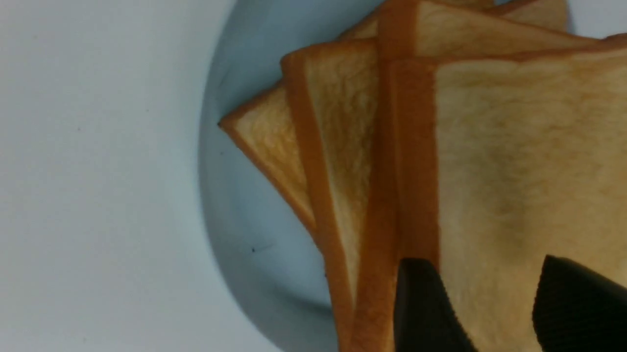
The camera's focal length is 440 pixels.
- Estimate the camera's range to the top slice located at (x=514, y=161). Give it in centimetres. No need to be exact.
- 13 cm
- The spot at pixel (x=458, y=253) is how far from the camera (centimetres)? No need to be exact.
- 13 cm
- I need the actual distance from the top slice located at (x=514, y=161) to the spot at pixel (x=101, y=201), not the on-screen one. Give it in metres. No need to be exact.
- 0.13 m
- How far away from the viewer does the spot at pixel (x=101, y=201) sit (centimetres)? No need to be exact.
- 14 cm
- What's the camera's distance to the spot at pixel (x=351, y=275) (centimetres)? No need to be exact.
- 15 cm
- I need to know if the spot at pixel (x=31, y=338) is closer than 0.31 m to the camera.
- yes
